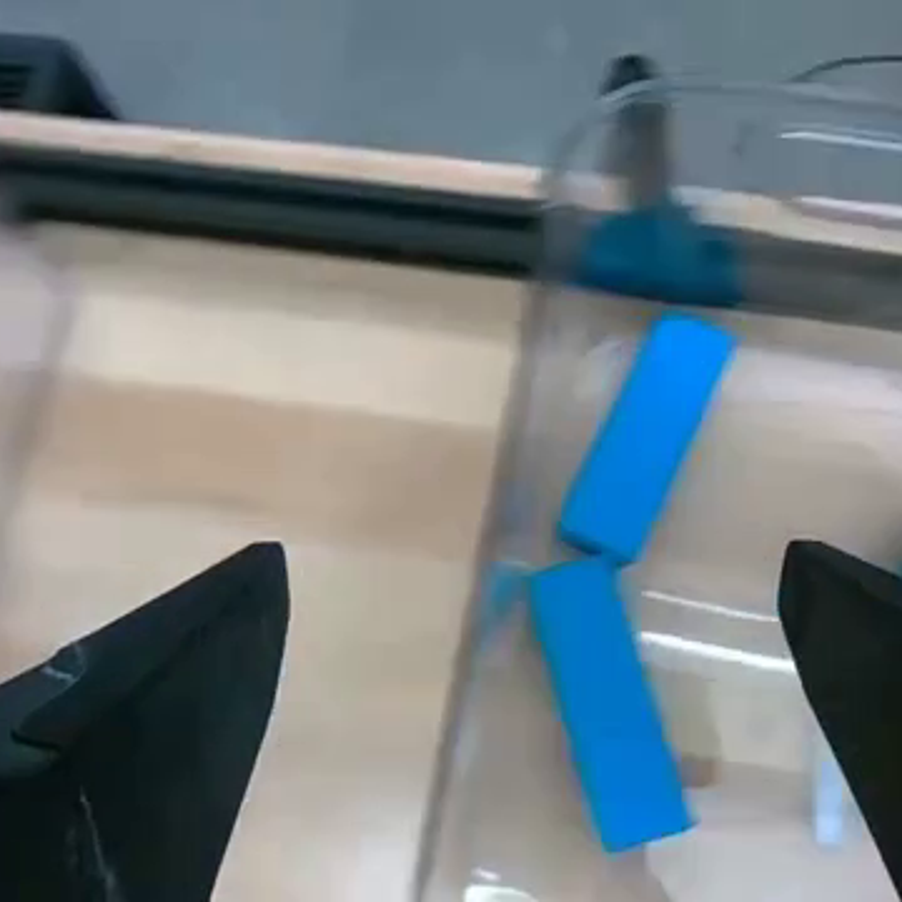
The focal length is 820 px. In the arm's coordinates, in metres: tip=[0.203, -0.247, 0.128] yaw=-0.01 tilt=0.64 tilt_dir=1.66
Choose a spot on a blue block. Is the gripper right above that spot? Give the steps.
Blue block: pixel (627, 772)
Spot straight below the gripper: (548, 631)
Offset right in the picture ≈ 0.020 m
Offset up in the picture ≈ -0.037 m
Picture right, in the arm's axes = (cos(yaw), sin(yaw)) = (cos(-0.01), sin(-0.01)) = (1.000, -0.010)
Picture up, in the arm's axes = (-sin(yaw), cos(yaw)) = (0.010, 1.000)
Move = offset right × picture right + offset up × picture up = 0.020 × (1.000, -0.010) + (-0.037) × (0.010, 1.000) = (0.020, -0.037) m
New position = tip + move = (0.203, -0.247) + (0.020, -0.037) = (0.223, -0.284) m
Distance to move = √(0.020² + (-0.037)²) = 0.042 m
Lined up (within 0.02 m)? 0.042 ≥ 0.02, so no
